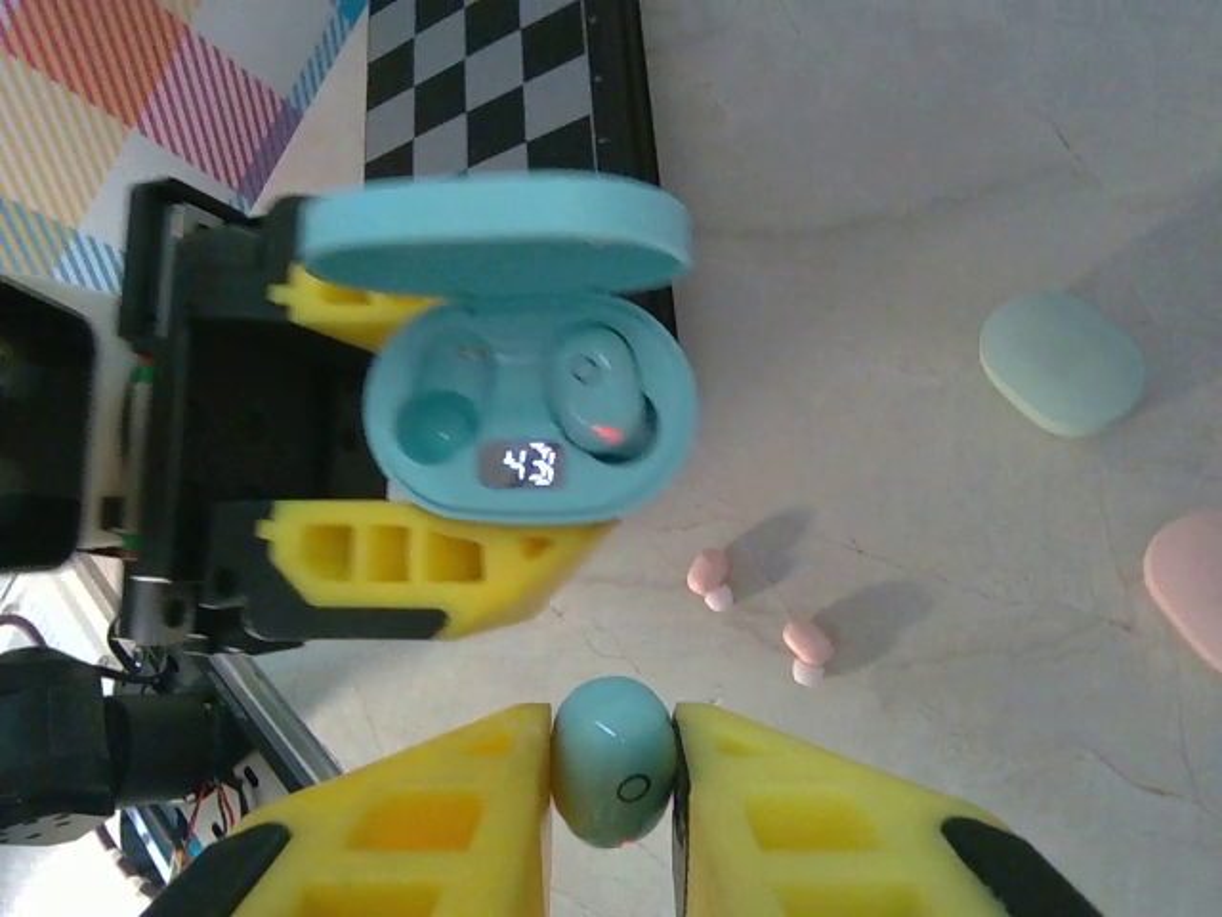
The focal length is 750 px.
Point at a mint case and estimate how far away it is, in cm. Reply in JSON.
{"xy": [1062, 363], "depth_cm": 27.3}
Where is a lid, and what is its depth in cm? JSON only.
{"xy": [493, 224], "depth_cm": 9.8}
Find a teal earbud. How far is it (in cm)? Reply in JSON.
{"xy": [611, 789], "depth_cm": 8.4}
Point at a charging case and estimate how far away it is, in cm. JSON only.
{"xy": [527, 430], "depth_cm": 13.2}
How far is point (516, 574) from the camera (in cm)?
13.8
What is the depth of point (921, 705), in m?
0.292
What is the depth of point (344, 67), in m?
0.574
